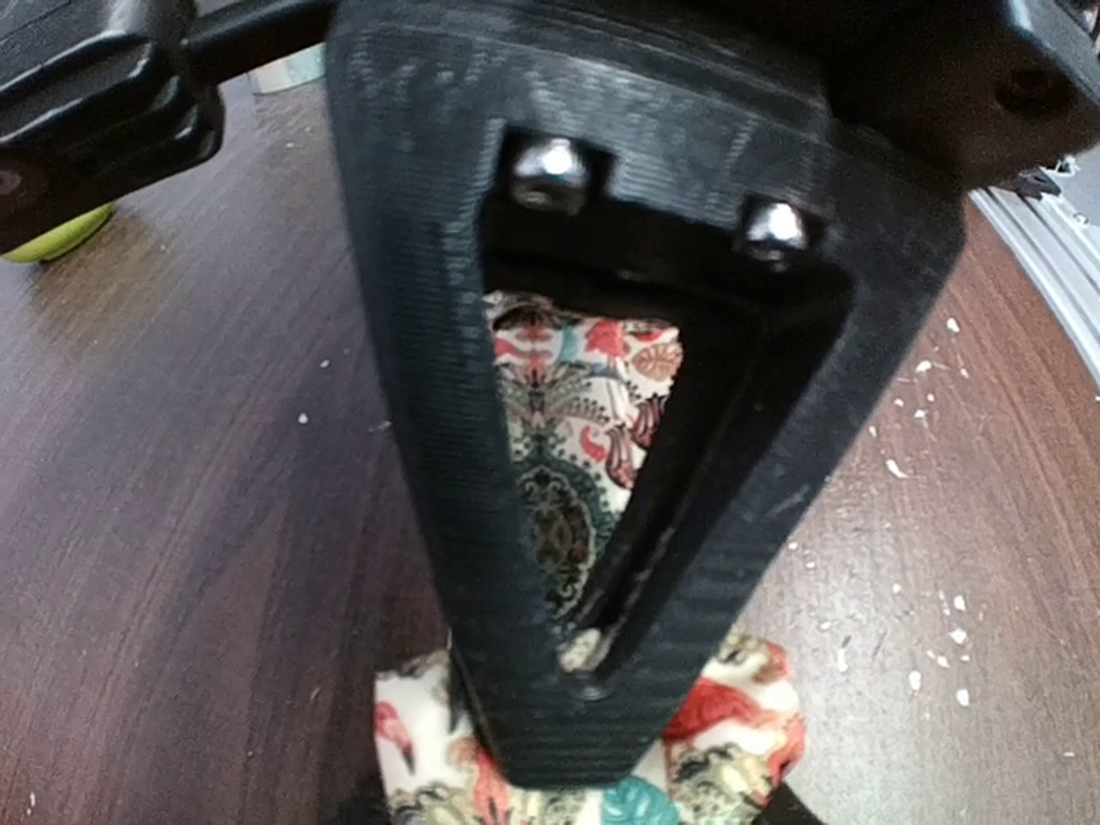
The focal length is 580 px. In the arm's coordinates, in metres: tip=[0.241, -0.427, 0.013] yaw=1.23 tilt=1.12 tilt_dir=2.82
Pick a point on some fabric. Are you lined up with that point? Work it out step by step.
Fabric: at (586, 382)
Where the gripper would land, going straight down: (570, 730)
Error right in the picture: about 0.004 m
Error up in the picture: about 0.082 m
Picture right, in the arm's axes = (cos(yaw), sin(yaw)) = (cos(1.23), sin(1.23)) = (0.334, 0.942)
Picture up, in the arm's axes = (-sin(yaw), cos(yaw)) = (-0.942, 0.334)
Move = error right * picture right + error up * picture up = 0.004 * (0.334, 0.942) + 0.082 * (-0.942, 0.334) = (-0.076, 0.031) m
Goal = tip + move = (0.241, -0.427) + (-0.076, 0.031) = (0.165, -0.396) m
Distance to move = sqrt((-0.076)^2 + 0.031^2) = 0.082 m
Lined up (within 0.02 m)? 0.082 >= 0.02, so no
